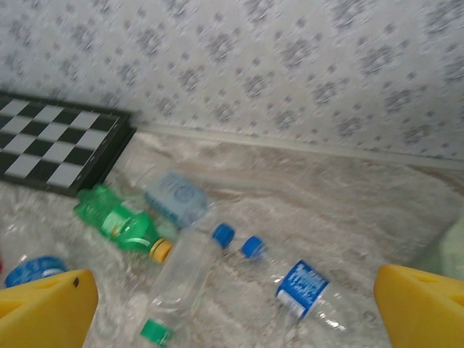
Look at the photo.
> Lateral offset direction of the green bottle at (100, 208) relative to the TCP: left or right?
left
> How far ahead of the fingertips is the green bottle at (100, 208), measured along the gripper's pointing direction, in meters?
0.265 meters
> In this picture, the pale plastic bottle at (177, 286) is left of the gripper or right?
left
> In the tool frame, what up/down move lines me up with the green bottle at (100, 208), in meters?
0.138 meters down
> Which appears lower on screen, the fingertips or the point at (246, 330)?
the point at (246, 330)
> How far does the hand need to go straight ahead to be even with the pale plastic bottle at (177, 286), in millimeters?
171 millimeters
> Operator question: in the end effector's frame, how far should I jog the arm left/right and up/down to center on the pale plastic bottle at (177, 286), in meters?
0.064 meters left; 0.186 meters down
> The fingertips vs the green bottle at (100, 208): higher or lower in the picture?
lower
